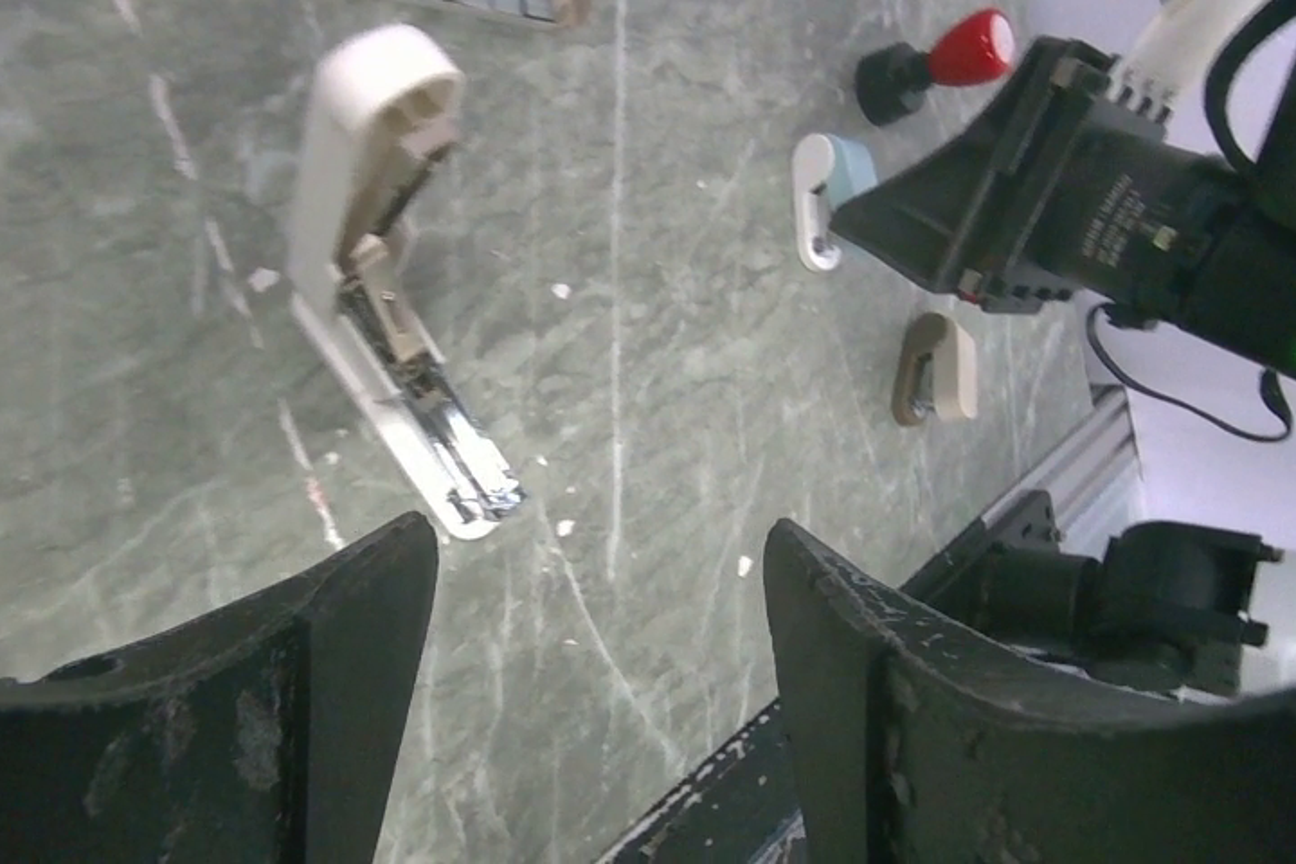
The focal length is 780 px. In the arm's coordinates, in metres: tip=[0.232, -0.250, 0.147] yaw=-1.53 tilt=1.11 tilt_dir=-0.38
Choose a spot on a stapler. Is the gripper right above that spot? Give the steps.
Stapler: at (378, 139)
Spot straight below the gripper: (342, 509)
Error right in the picture ≈ -0.033 m, after correcting for the viewing angle (in raw pixels, the point is right of the landing spot)
Error up in the picture ≈ 0.078 m
Picture right, in the arm's axes = (cos(yaw), sin(yaw)) = (cos(-1.53), sin(-1.53)) = (0.041, -0.999)
Picture up, in the arm's axes = (-sin(yaw), cos(yaw)) = (0.999, 0.041)
Move = error right × picture right + error up × picture up = -0.033 × (0.041, -0.999) + 0.078 × (0.999, 0.041) = (0.077, 0.036) m
Target = tip + move = (0.232, -0.250) + (0.077, 0.036) = (0.309, -0.214) m
Distance to move = √(0.077² + 0.036²) = 0.085 m
Lined up (within 0.02 m)? 0.085 ≥ 0.02, so no
